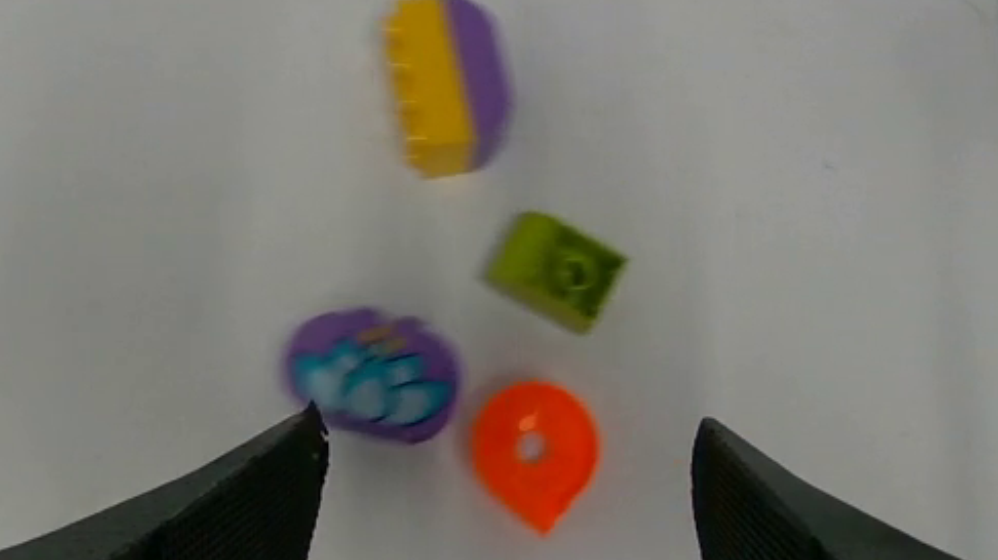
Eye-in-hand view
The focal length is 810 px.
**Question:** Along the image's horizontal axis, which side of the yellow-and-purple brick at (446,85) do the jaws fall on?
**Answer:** right

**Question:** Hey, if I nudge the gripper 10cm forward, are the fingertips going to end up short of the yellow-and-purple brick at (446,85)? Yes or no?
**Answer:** yes

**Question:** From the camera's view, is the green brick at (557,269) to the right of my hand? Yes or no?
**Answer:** yes

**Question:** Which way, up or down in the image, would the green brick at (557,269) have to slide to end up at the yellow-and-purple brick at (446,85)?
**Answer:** up

